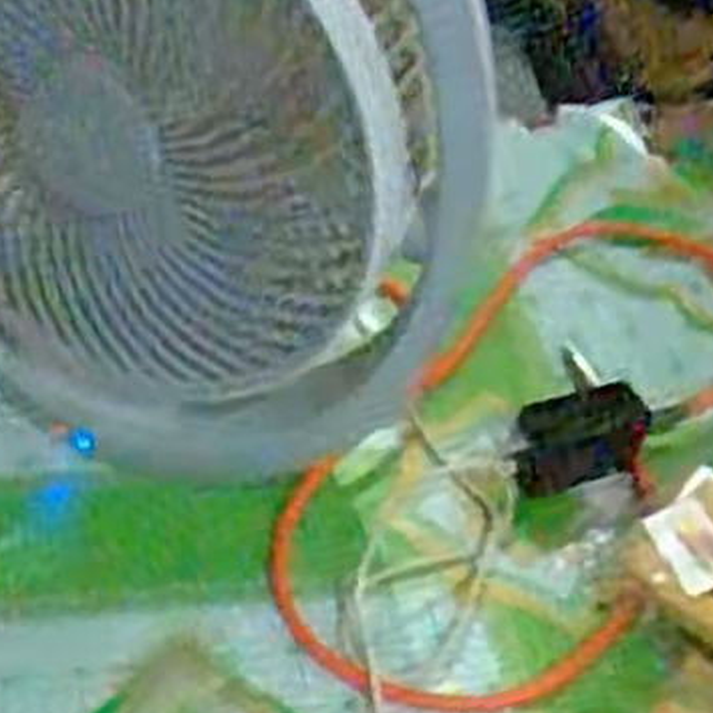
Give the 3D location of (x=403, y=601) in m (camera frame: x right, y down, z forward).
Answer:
(0.017, 0.089, 0.547)

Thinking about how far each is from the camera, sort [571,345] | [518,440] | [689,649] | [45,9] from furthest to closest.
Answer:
[571,345] > [518,440] > [689,649] > [45,9]

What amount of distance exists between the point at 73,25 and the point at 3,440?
0.17 metres

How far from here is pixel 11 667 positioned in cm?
49.4

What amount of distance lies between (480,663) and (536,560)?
5.0 centimetres

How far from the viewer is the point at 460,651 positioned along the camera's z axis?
537 millimetres

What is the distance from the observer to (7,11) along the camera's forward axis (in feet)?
1.52

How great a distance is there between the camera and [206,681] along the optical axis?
0.51 m

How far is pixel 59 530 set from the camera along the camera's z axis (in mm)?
531

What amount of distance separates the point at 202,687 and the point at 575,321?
10.05 inches

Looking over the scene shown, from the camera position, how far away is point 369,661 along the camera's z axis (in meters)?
0.53

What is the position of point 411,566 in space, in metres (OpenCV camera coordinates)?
(0.020, 0.078, 0.558)

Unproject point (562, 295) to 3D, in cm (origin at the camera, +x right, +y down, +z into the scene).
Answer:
(9.1, -2.8, 66.8)

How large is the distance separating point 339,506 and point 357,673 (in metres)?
0.07

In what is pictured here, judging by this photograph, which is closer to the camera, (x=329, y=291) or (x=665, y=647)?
(x=329, y=291)

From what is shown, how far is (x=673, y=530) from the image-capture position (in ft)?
1.73

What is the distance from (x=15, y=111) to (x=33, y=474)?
13.7 cm

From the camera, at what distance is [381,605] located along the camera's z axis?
54.3cm

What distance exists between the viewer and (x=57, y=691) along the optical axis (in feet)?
1.62

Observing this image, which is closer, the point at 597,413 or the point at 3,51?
the point at 3,51

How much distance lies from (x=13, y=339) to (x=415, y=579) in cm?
17.6

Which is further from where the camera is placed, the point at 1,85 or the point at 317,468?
the point at 317,468

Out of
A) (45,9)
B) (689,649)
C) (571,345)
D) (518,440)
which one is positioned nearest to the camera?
(45,9)
